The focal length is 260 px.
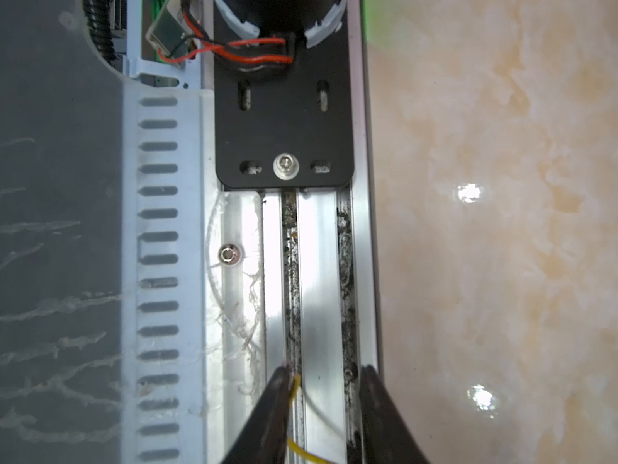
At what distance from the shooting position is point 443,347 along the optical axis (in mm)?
138

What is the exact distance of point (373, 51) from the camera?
148 millimetres

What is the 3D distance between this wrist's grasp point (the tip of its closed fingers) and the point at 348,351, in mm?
47

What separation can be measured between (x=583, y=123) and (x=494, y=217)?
81 mm

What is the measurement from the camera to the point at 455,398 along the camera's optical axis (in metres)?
0.136

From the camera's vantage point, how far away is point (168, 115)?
139 millimetres

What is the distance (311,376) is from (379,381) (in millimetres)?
64

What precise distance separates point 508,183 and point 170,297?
194 mm

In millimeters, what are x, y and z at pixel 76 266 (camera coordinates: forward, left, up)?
(132, 112, -15)

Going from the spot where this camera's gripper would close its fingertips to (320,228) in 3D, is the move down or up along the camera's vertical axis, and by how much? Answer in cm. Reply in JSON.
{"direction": "up", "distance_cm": 5.3}

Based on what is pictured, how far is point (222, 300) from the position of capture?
13.3 cm

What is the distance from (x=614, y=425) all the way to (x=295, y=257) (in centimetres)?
20.3

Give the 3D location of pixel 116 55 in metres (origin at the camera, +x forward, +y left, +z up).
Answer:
(0.141, 0.099, 0.086)

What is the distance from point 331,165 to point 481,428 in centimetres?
15.5

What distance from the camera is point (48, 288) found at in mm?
131

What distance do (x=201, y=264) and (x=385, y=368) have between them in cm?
10.9

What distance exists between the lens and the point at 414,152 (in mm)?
145

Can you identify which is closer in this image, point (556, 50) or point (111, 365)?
point (111, 365)

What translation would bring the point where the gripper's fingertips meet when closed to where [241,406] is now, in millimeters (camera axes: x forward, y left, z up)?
(37, 37, -30)

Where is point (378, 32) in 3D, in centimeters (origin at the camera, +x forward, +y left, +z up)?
(14.9, -4.1, 10.8)

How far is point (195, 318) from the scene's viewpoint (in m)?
0.132

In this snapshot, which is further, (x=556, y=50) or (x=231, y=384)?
(x=556, y=50)

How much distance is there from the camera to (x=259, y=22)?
0.123m

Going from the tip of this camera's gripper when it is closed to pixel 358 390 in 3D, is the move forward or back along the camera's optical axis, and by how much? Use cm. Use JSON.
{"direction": "forward", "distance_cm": 4.1}
